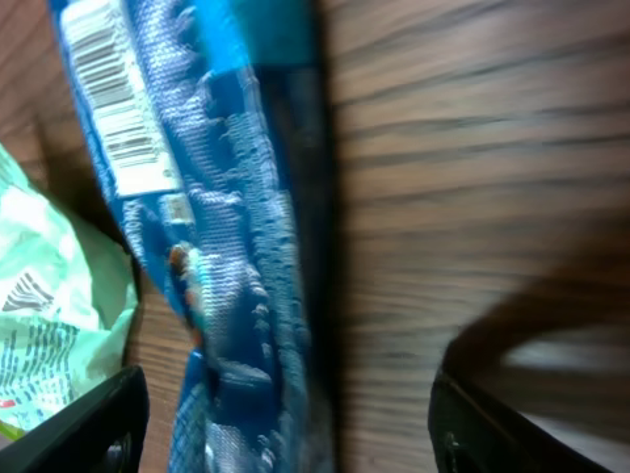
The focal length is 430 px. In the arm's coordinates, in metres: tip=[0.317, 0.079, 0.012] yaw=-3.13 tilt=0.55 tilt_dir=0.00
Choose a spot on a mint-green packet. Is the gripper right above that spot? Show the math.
Mint-green packet: at (37, 275)
Going straight down, the gripper lands at: (290, 384)
Error right in the picture ≈ -0.083 m
Error up in the picture ≈ 0.008 m
Picture right, in the arm's axes = (cos(yaw), sin(yaw)) = (cos(-3.13), sin(-3.13)) = (-1.000, -0.012)
Picture up, in the arm's axes = (-sin(yaw), cos(yaw)) = (0.012, -1.000)
Move = error right * picture right + error up * picture up = -0.083 * (-1.000, -0.012) + 0.008 * (0.012, -1.000) = (0.083, -0.007) m
Goal = tip + move = (0.317, 0.079) + (0.083, -0.007) = (0.400, 0.072) m
Distance to move = sqrt(0.083^2 + (-0.007)^2) = 0.083 m
Lined up (within 0.02 m)? 0.083 >= 0.02, so no
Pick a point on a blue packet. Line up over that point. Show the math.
Blue packet: at (206, 243)
Going straight down, the gripper lands at: (290, 384)
Error right in the picture ≈ -0.021 m
Error up in the picture ≈ 0.030 m
Picture right, in the arm's axes = (cos(yaw), sin(yaw)) = (cos(-3.13), sin(-3.13)) = (-1.000, -0.012)
Picture up, in the arm's axes = (-sin(yaw), cos(yaw)) = (0.012, -1.000)
Move = error right * picture right + error up * picture up = -0.021 * (-1.000, -0.012) + 0.030 * (0.012, -1.000) = (0.021, -0.030) m
Goal = tip + move = (0.317, 0.079) + (0.021, -0.030) = (0.338, 0.049) m
Distance to move = sqrt(0.021^2 + (-0.030)^2) = 0.037 m
Already lined up (within 0.02 m)? 0.037 >= 0.02, so no
